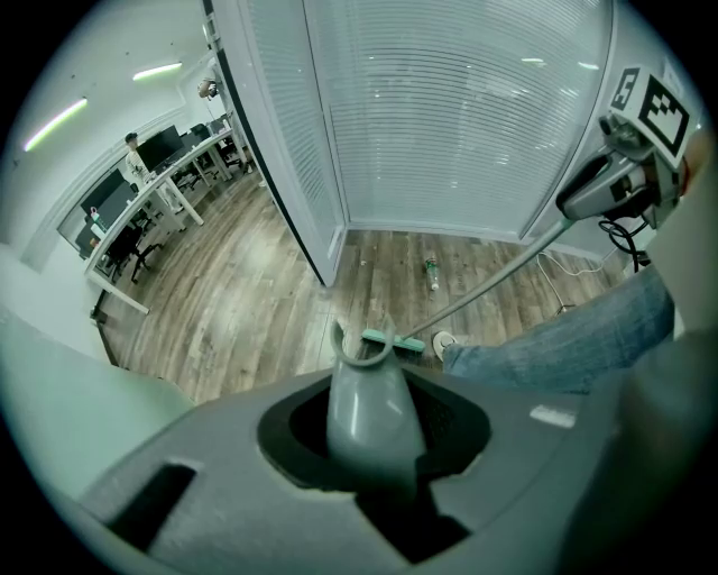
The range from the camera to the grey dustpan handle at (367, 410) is 68 mm.
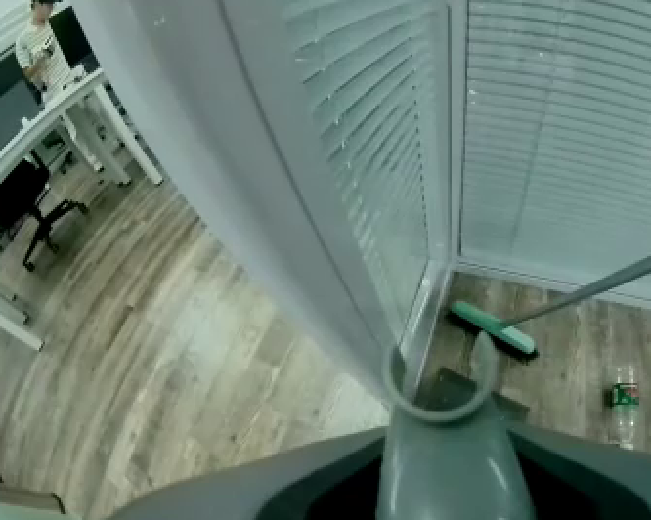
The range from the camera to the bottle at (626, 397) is 392 mm.
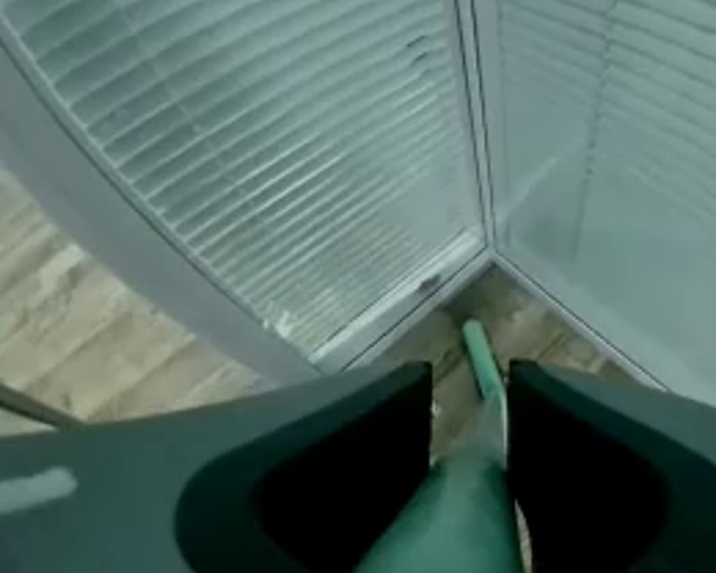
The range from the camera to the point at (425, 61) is 445 mm.
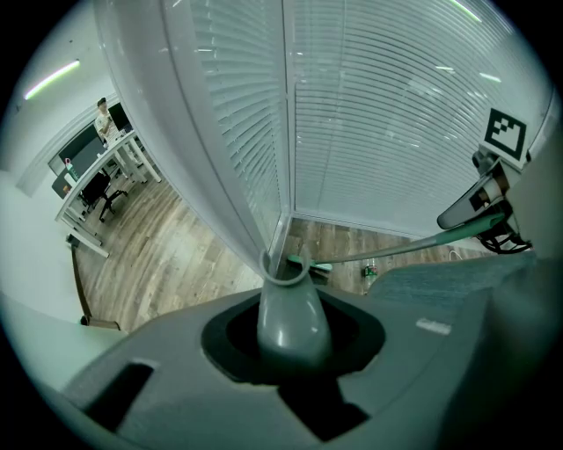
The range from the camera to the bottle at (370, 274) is 619 mm.
